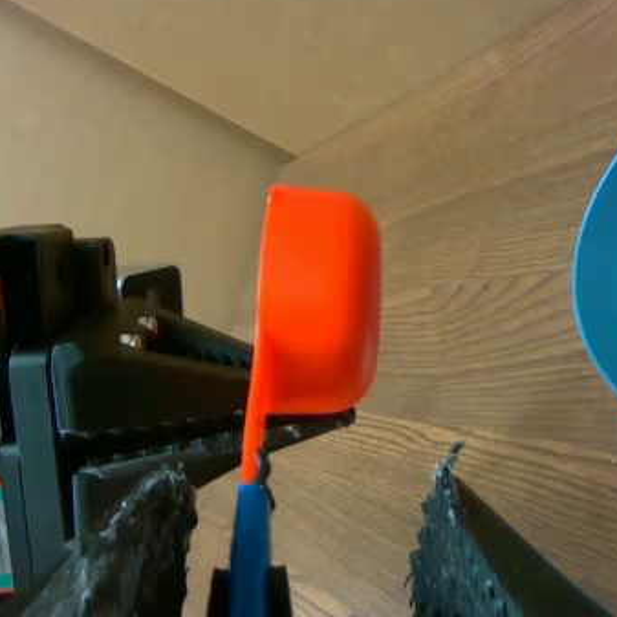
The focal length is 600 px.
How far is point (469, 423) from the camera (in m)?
0.444
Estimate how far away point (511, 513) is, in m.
0.386
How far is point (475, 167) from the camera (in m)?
0.544
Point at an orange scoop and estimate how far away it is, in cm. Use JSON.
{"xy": [315, 339], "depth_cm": 11.5}
